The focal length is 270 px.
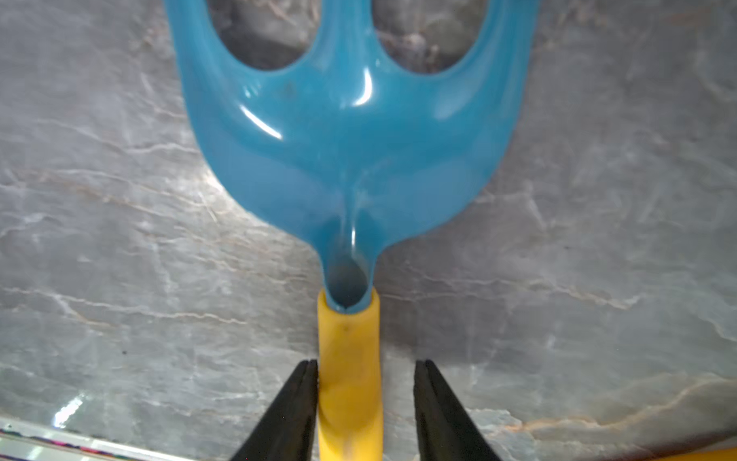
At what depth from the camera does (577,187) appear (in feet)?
0.237

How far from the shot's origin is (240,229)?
8.1cm

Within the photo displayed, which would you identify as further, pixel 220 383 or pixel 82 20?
pixel 220 383

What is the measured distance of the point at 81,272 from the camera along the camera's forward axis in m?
0.091

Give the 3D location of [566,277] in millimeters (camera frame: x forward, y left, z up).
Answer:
(84, -60, -13)

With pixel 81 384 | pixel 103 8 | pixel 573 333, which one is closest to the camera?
pixel 103 8

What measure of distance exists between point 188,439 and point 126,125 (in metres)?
0.139

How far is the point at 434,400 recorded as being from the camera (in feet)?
0.249

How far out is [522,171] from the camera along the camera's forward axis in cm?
7.1

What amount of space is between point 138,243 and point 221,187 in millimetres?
36

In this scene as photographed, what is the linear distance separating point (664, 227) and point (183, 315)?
15.2cm

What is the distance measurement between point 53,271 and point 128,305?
25 mm

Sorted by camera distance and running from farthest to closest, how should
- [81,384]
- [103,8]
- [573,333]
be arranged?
[81,384]
[573,333]
[103,8]

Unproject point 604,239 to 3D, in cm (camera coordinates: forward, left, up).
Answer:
(7.8, -6.6, -0.2)

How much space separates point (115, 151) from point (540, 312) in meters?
0.134

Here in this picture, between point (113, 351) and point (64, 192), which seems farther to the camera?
point (113, 351)

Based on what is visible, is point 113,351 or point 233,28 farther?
point 113,351

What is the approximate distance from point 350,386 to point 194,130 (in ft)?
0.253

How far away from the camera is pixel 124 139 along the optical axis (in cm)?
7.1

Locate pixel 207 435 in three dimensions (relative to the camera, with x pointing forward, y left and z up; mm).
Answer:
(131, 77, -91)

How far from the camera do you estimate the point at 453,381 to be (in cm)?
10.6

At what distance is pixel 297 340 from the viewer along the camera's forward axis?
100 mm

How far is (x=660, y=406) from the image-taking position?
108 mm
